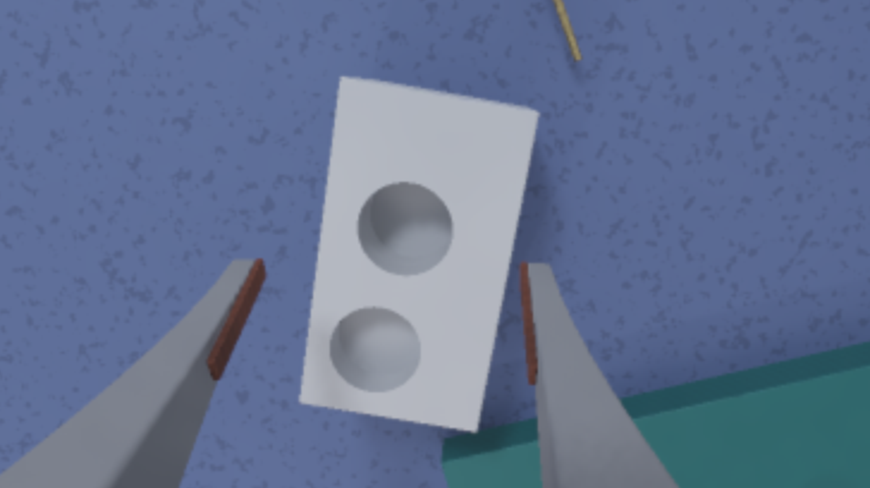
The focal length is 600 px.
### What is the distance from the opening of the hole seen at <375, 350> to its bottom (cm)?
1.3 centimeters

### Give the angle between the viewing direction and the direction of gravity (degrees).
15 deg

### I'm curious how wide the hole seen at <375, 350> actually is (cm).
2.8 centimeters

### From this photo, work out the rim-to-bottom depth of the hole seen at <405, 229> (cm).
2.1 centimeters

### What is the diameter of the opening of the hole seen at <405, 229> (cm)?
2.8 centimeters

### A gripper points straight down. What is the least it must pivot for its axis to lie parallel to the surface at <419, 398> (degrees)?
90 deg

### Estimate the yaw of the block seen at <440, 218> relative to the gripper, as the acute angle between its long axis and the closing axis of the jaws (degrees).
81 deg

